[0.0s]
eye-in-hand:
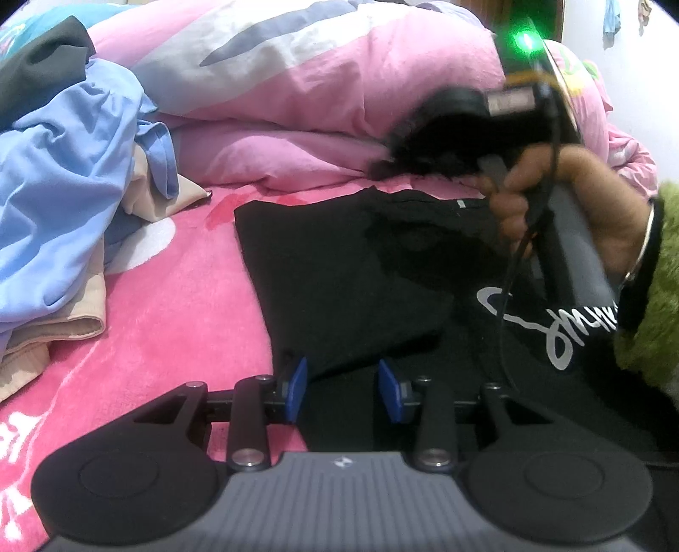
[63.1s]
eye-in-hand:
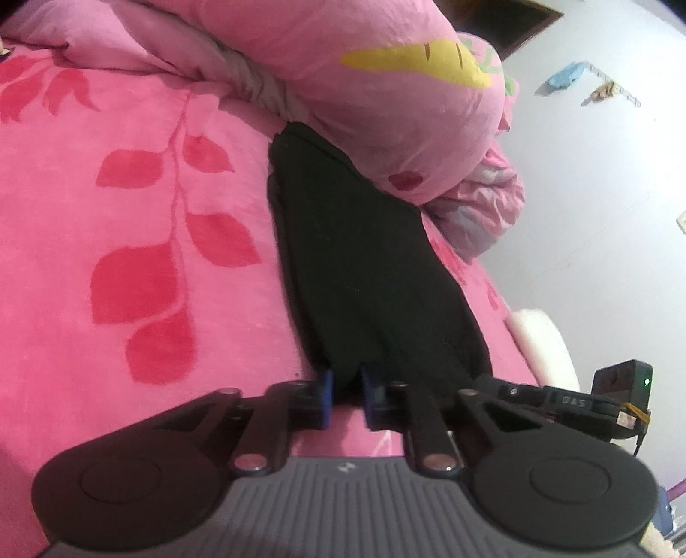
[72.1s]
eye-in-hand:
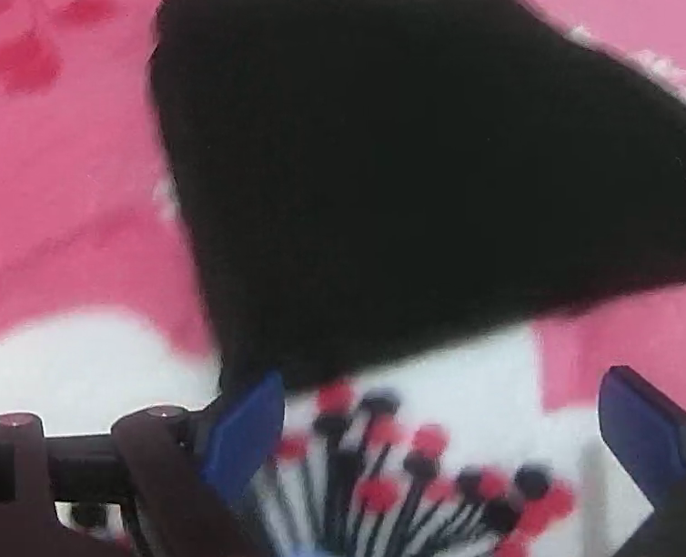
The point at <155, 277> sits 214 mm from the camera.
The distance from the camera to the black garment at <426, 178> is 246 mm.
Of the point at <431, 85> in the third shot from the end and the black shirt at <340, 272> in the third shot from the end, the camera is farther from the point at <431, 85> in the third shot from the end.
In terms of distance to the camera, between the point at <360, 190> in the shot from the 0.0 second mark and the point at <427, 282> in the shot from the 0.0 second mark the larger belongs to the point at <360, 190> in the shot from the 0.0 second mark.
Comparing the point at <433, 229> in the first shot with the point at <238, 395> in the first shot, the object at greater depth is the point at <433, 229> in the first shot.
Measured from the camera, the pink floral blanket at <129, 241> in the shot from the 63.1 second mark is 129 mm away.
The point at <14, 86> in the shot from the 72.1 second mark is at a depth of 305 mm.
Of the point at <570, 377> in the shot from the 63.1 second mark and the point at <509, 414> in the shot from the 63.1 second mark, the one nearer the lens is the point at <509, 414> in the shot from the 63.1 second mark.
